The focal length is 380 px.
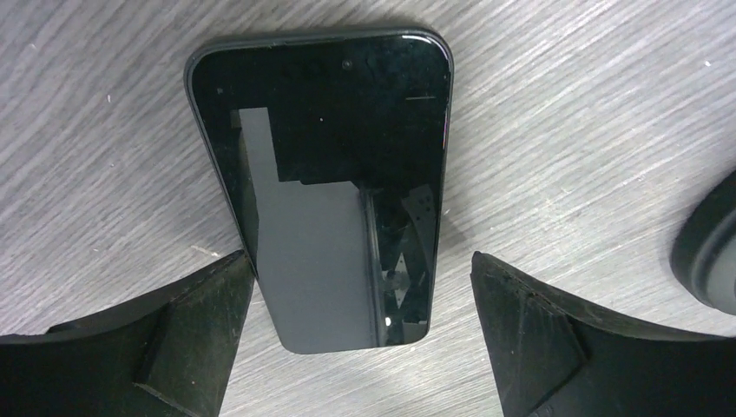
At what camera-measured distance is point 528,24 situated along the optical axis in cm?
10.4

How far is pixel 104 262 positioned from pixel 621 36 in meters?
0.195

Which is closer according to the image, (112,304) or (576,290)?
(112,304)

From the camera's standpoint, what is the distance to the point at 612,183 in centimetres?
14.2

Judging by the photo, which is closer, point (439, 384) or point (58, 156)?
point (58, 156)

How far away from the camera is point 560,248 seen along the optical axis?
0.163m

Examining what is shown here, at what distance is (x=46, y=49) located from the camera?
0.320 feet

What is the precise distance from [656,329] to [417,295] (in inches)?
3.88

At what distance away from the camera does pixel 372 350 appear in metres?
0.201

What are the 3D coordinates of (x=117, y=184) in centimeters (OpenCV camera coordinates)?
(-8.4, -0.8, 12.5)

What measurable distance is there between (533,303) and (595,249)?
0.095m

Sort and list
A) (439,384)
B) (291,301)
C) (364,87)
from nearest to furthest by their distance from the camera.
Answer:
1. (364,87)
2. (291,301)
3. (439,384)

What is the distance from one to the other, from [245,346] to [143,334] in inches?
4.83

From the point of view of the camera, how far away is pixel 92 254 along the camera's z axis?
143 mm

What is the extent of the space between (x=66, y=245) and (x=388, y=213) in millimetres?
121

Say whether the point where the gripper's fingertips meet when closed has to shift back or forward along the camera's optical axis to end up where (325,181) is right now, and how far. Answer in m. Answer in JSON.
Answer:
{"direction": "back", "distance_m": 0.028}

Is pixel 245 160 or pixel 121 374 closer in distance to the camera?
pixel 121 374

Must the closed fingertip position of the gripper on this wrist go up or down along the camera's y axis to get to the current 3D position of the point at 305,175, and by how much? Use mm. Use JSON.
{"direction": "up", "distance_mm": 29}

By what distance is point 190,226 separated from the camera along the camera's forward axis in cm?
13.8

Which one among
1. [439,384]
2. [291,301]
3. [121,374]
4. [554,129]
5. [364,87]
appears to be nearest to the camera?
[121,374]

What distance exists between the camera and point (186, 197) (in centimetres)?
13.0

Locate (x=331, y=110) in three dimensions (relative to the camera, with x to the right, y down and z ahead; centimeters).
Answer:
(-1.1, -2.8, 10.7)

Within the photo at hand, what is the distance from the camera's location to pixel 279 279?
0.490 ft

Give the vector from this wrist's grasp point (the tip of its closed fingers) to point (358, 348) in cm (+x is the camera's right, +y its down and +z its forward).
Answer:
(-0.2, 5.0, 3.4)

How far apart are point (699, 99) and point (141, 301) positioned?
178 millimetres

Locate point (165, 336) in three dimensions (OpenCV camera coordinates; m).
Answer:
(-0.045, 0.028, 0.083)

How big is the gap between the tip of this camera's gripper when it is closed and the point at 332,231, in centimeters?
2.0
